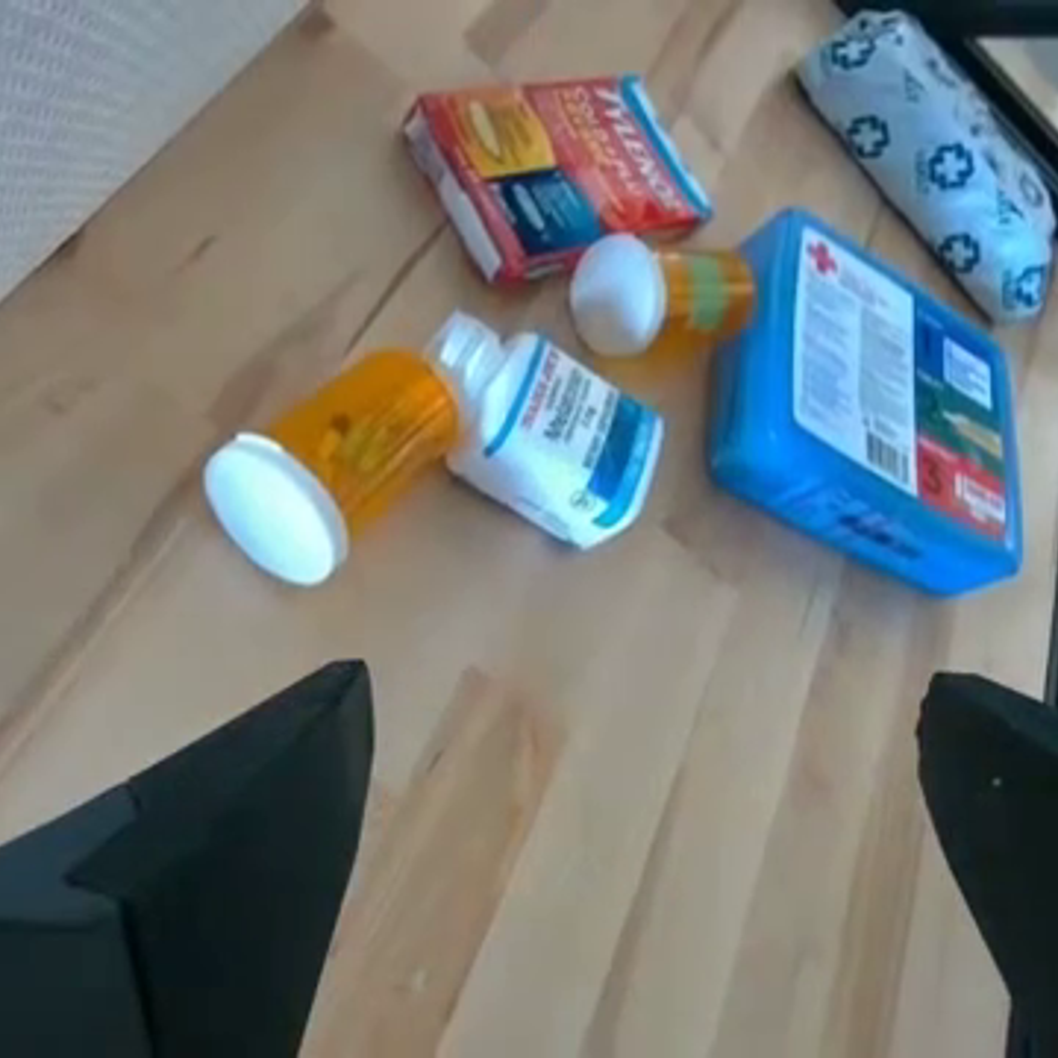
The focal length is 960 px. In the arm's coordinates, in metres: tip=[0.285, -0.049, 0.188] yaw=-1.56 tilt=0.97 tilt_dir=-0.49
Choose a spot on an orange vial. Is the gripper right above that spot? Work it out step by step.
Orange vial: at (312, 474)
Going straight down, the gripper lands at: (193, 872)
Error right in the image ~ 0.004 m
Error up in the image ~ 0.102 m
Image right, in the arm's axes = (cos(yaw), sin(yaw)) = (cos(-1.56), sin(-1.56)) = (0.011, -1.000)
Image up, in the arm's axes = (-sin(yaw), cos(yaw)) = (1.000, 0.011)
Move = error right * image right + error up * image up = 0.004 * (0.011, -1.000) + 0.102 * (1.000, 0.011) = (0.102, -0.003) m
Goal = tip + move = (0.285, -0.049) + (0.102, -0.003) = (0.387, -0.052) m
Length of the move = sqrt(0.102**2 + (-0.003)**2) = 0.102 m
Lined up (within 0.02 m)? 0.102 >= 0.02, so no
